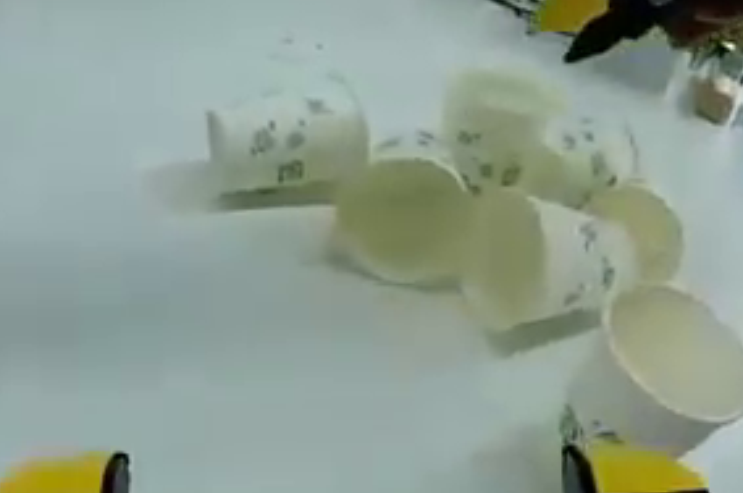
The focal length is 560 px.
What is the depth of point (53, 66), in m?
0.458
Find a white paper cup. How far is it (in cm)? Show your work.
Position in the image: (282, 140)
Edge pixels: (212, 157), (365, 123)
Size in pixels = √((365 - 212)² + (157 - 123)²) = 157 px
True size ≈ 9.3 cm
Distance from the camera = focal length · true size / size in pixels = 560 · 9.3 / 157 = 33.2 cm
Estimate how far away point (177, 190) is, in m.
0.340
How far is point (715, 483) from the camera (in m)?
0.212
